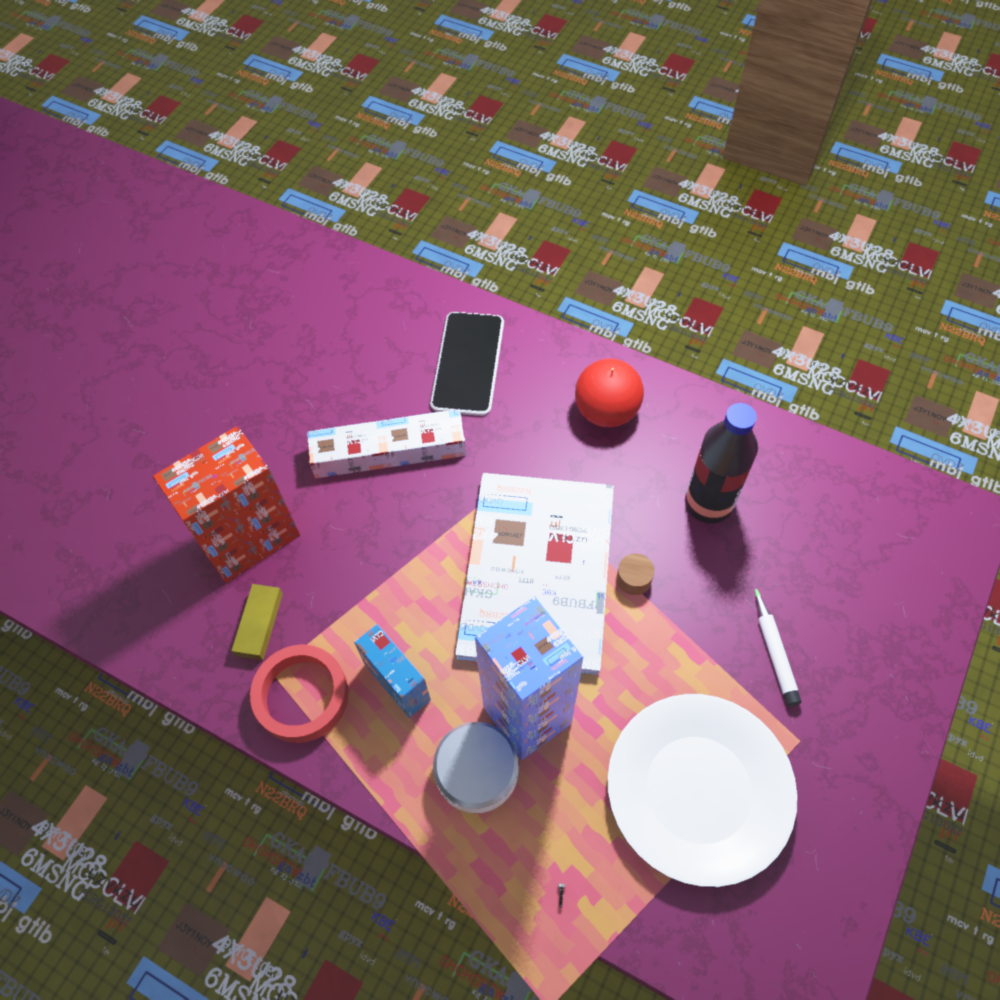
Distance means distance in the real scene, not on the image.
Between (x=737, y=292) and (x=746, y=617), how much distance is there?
1285 mm

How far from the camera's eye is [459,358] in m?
1.194

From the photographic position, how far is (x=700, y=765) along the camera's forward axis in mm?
946

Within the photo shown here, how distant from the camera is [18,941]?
1.507 m

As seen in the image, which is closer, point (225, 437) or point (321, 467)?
point (225, 437)

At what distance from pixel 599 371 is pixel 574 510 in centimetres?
16.9

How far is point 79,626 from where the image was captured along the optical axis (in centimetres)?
103.7

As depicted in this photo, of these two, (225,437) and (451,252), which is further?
(451,252)

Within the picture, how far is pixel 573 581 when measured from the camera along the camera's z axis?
1033 millimetres

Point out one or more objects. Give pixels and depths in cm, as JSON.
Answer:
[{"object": "marker", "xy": [777, 654], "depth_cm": 98.9}, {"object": "box", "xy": [528, 676], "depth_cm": 77.8}]

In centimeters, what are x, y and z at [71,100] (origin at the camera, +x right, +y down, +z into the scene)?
(-115.1, -107.3, 249.0)

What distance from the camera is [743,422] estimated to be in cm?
93.1

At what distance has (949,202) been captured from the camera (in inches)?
88.47

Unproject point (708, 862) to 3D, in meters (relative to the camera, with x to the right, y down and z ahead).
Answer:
(0.201, 0.350, 0.894)

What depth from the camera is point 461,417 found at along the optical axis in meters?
1.160

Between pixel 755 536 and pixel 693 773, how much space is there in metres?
0.287

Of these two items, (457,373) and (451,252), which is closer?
(457,373)

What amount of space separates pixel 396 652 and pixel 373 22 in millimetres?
2274
